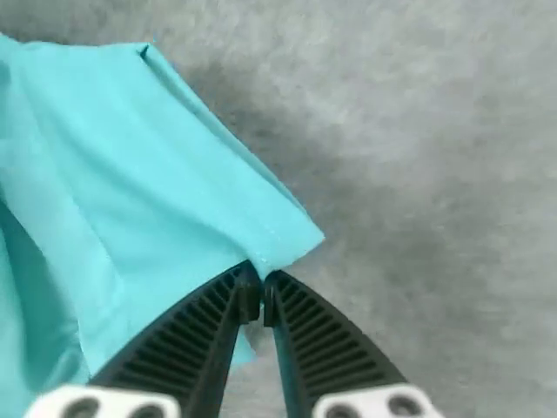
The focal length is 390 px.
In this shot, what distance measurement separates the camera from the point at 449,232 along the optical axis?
0.754 feet

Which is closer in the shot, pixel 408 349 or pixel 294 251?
pixel 294 251

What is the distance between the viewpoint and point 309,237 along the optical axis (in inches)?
6.11

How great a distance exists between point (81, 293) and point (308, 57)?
0.16 meters

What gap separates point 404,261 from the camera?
0.743ft

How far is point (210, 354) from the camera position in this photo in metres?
0.09

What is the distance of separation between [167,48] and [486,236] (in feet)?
0.68

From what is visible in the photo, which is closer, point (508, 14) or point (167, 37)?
point (167, 37)

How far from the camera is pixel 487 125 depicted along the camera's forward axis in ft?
0.75

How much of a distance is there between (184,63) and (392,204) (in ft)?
0.45

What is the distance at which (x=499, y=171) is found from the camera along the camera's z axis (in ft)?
0.76

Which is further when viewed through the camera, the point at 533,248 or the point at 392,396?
the point at 533,248

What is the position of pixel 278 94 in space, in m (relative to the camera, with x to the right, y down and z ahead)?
(-0.004, -0.062, 0.211)

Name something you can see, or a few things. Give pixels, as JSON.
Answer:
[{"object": "teal shirt", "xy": [131, 192]}]

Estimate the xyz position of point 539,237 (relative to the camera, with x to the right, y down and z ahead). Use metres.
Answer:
(0.153, 0.017, 0.239)

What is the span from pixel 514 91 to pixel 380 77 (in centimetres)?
8.3

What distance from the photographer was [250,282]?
12.4 cm

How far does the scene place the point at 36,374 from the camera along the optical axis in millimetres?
181
